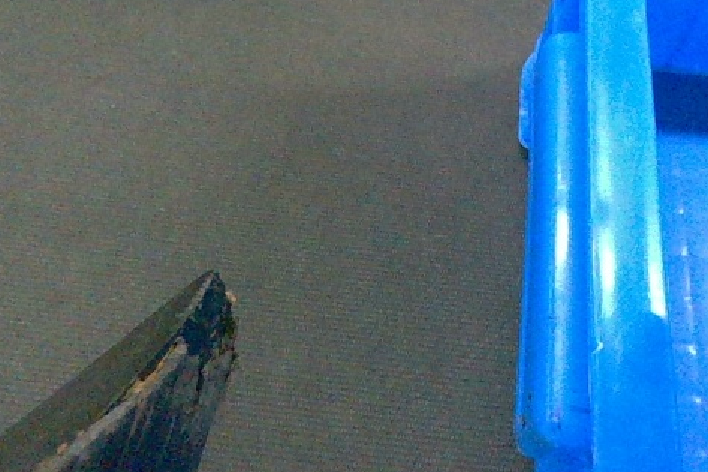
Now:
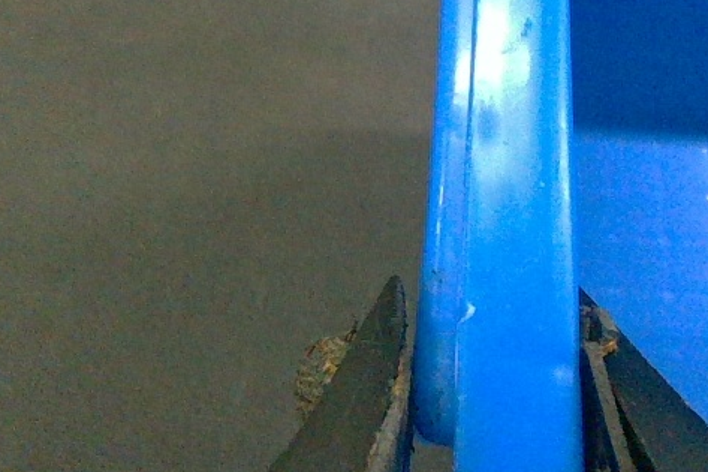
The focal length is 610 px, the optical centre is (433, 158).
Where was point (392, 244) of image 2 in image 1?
[443, 210]
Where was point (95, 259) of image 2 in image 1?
[107, 222]
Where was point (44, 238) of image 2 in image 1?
[50, 197]
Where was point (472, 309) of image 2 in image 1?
moved
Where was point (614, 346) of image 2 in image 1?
on the gripper
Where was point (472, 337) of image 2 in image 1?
moved
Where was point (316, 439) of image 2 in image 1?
on the gripper
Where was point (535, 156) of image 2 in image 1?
moved
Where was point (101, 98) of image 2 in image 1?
[107, 36]
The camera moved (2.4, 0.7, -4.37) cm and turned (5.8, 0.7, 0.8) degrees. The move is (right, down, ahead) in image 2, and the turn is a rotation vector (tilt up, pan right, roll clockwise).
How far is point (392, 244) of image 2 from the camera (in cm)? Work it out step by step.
Same point in image 1: (443, 210)
Lens distortion: small
Without the rotation = (443, 210) rotated by (-5.8, -0.7, -0.8) degrees = (437, 273)
Disparity in x = 437 − 392 = 45 px
Pixels from centre = 437 − 433 = 4 px
Depth = (focal length × move right − pixels from centre × move ahead) ÷ disparity = (610 × 2.4 − 4 × (-4.37)) ÷ 45 = (1464 − (-17.48)) ÷ 45 = 1481.48 ÷ 45 = 32.9 cm
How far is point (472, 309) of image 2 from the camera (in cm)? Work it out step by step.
Same point in image 1: it moved, so can't triangulate
Depth ≈ 7.6 cm
